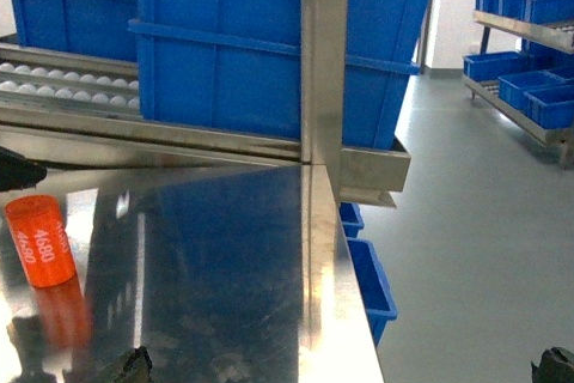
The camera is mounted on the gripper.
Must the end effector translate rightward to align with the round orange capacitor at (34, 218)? no
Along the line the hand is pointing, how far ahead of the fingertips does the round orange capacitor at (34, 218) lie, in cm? 32.0 cm or so.
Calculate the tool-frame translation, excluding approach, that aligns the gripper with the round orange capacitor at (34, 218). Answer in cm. Move the gripper 25.8 cm left and 12.4 cm down.
